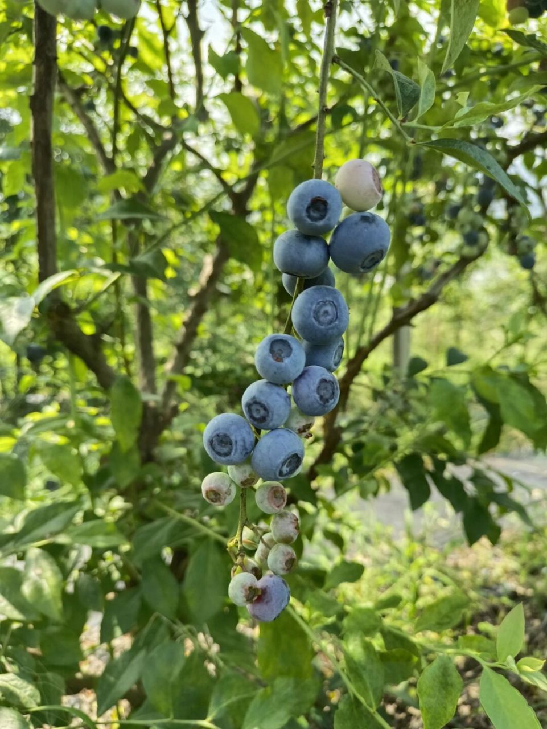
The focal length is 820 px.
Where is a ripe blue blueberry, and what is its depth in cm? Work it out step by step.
Location: (360, 242)
Edge pixels: (338, 267), (382, 218)
Apparent size = sqrt((382 - 338)^2 + (267 - 218)^2) = 66 px
Actual size ≈ 1.8 cm
Depth = focal length * actual size / apparent size = 820 * 1.8 / 66 = 22.4 cm
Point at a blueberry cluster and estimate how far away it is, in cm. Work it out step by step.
Location: (300, 371)
Edge pixels: (238, 604), (354, 159)
Apparent size = sqrt((354 - 238)^2 + (604 - 159)^2) = 460 px
Actual size ≈ 12.2 cm
Depth = focal length * actual size / apparent size = 820 * 12.2 / 460 = 21.7 cm
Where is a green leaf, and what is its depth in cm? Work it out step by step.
Location: (477, 162)
Edge pixels: (426, 141), (525, 201)
Apparent size = sqrt((525 - 426)^2 + (201 - 141)^2) = 116 px
Actual size ≈ 2.9 cm
Depth = focal length * actual size / apparent size = 820 * 2.9 / 116 = 20.5 cm
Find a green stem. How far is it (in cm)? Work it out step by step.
Location: (374, 96)
Edge pixels: (336, 55), (413, 142)
Apparent size = sqrt((413 - 336)^2 + (142 - 55)^2) = 116 px
Actual size ≈ 3.0 cm
Depth = focal length * actual size / apparent size = 820 * 3.0 / 116 = 21.2 cm
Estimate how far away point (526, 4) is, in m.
0.316
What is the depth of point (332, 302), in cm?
21.1
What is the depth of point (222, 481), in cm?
22.4
